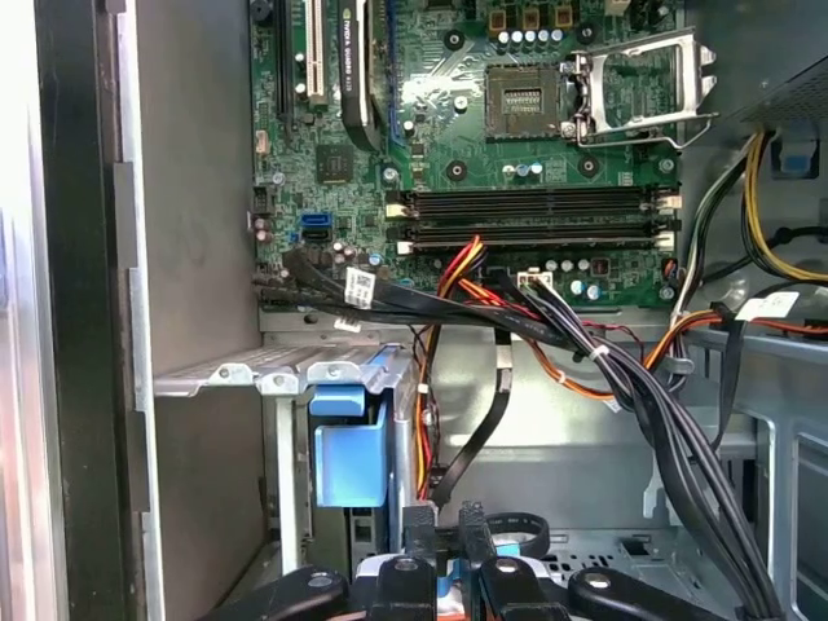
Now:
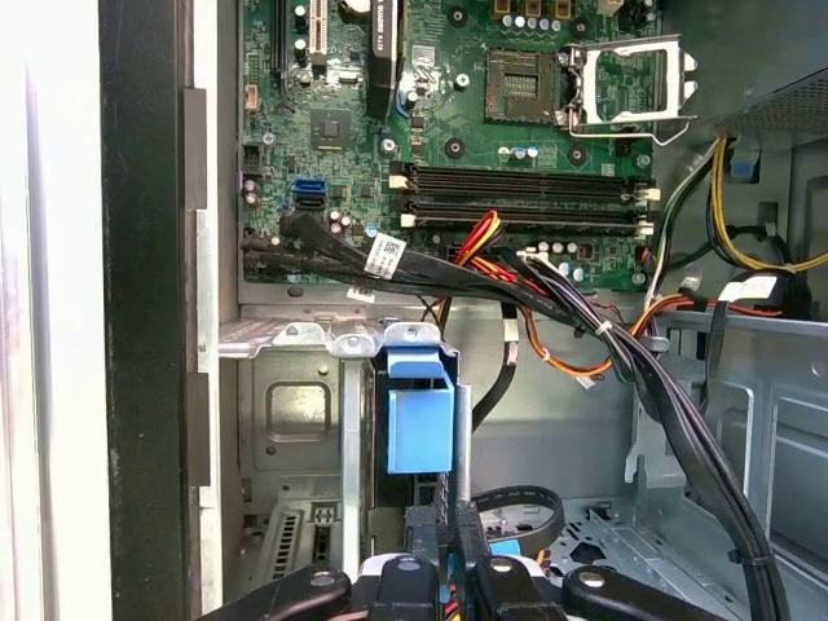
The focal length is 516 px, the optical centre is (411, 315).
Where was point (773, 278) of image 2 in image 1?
[794, 294]
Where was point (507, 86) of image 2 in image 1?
[509, 102]
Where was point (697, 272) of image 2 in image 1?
[743, 282]
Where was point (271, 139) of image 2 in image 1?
[280, 178]
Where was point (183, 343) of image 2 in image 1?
[119, 386]
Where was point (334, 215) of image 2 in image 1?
[337, 246]
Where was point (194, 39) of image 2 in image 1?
[122, 119]
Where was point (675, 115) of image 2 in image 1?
[694, 114]
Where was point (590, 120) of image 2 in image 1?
[599, 129]
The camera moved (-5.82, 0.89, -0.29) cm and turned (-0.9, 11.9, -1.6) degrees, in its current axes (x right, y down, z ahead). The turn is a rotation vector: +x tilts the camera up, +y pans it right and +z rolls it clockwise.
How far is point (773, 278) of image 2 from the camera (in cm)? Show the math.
Same point in image 1: (794, 294)
Lens distortion: small
With the camera's turn undone = (794, 294) rotated by (0.9, -11.9, 1.6) degrees = (649, 297)
Shift in x = 649 - 773 = -124 px
Pixels from centre = 649 - 411 = 238 px
Depth = (focal length * move right - pixels from centre * move ahead) / shift = (516 * (-5.82) - 238 * (-0.29)) / (-124) = (-3003.12 - (-69.02)) / (-124) = -2934.1 / (-124) = 23.7 cm
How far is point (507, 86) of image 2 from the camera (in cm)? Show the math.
Same point in image 1: (509, 102)
Lens distortion: small
With the camera's turn undone = (509, 102) rotated by (0.9, -11.9, 1.6) degrees = (407, 98)
Shift in x = 407 - 507 = -100 px
Pixels from centre = 407 - 411 = -4 px
Depth = (focal length * move right - pixels from centre * move ahead) / shift = (516 * (-5.82) - (-4) * (-0.29)) / (-100) = (-3003.12 - 1.16) / (-100) = -3004.28 / (-100) = 30.0 cm
